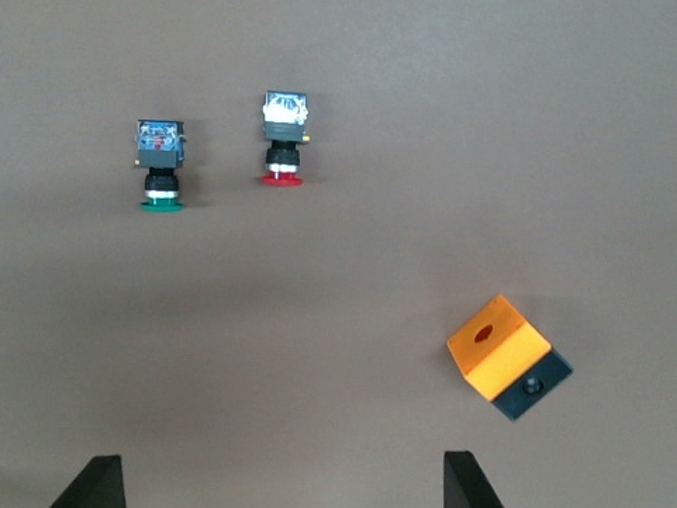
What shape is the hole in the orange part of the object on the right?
The hole is round.
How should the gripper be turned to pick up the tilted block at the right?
Rotate to match its sides.
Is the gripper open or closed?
The gripper is open.
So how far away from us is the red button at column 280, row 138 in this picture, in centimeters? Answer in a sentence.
Relative to the camera, the red button at column 280, row 138 sits at a depth of 45.6 cm.
